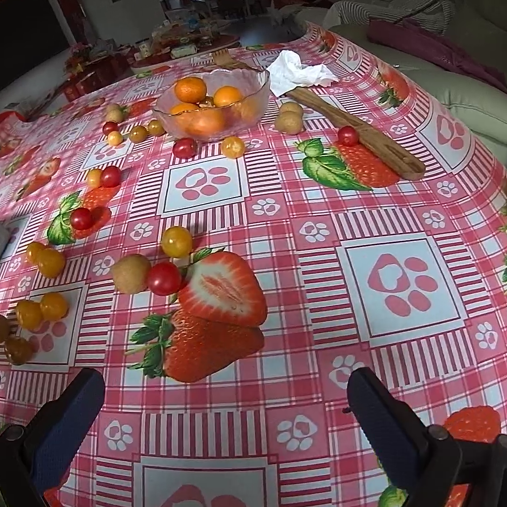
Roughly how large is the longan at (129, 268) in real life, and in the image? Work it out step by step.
Physical size ≈ 2.6 cm
Opposite edges: (125, 293), (133, 254)
Size in the image = √((133 − 125)² + (293 − 254)²) = 40 px
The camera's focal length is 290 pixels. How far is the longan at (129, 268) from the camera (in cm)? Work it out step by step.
Depth = focal length × physical size ÷ size in the image = 290 × 2.6 ÷ 40 = 18.9 cm
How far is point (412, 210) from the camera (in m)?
0.178
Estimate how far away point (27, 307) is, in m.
0.184
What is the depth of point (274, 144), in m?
0.248
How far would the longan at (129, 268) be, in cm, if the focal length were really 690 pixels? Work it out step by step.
Depth = focal length × physical size ÷ size in the image = 690 × 2.6 ÷ 40 = 44.9 cm
